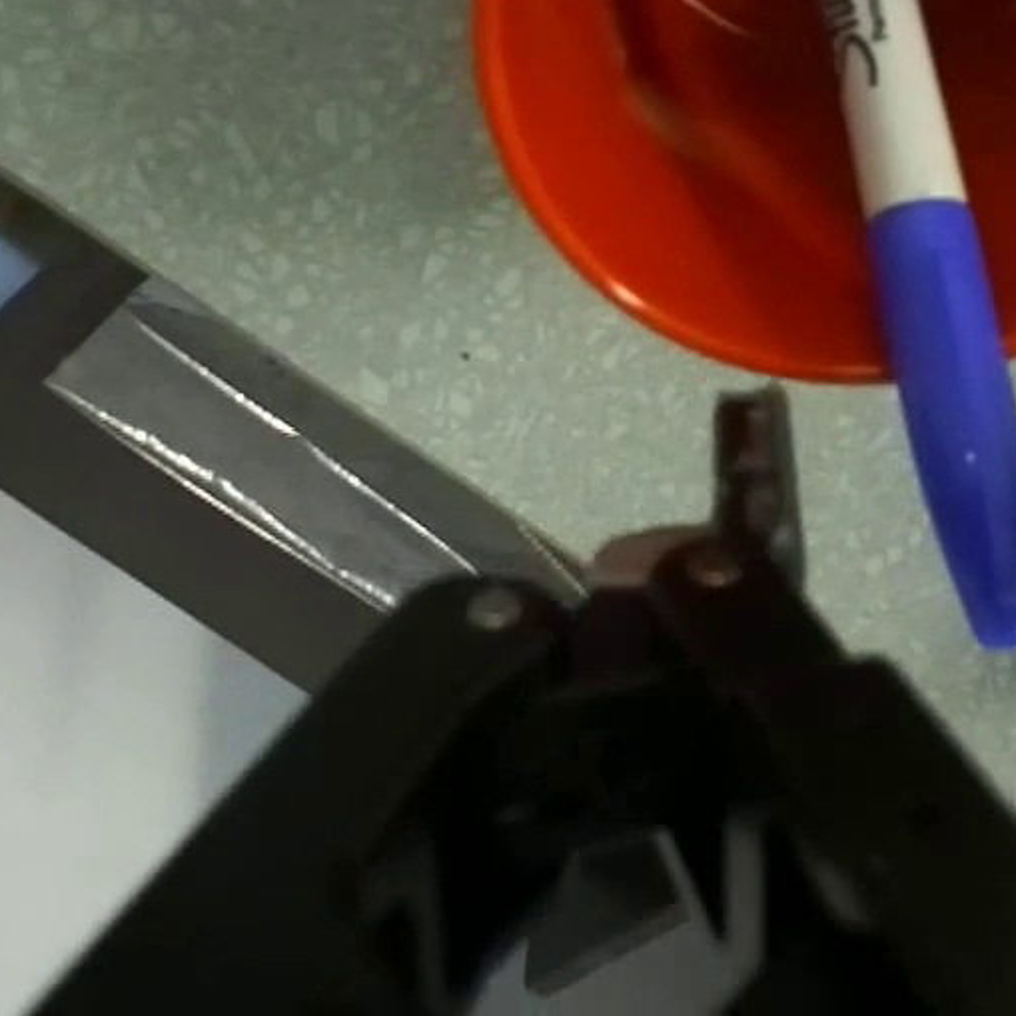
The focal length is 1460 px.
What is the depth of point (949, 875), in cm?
8.2
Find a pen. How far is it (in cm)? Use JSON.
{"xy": [923, 240], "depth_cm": 16.9}
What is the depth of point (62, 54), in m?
0.24
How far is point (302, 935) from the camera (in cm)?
8.5
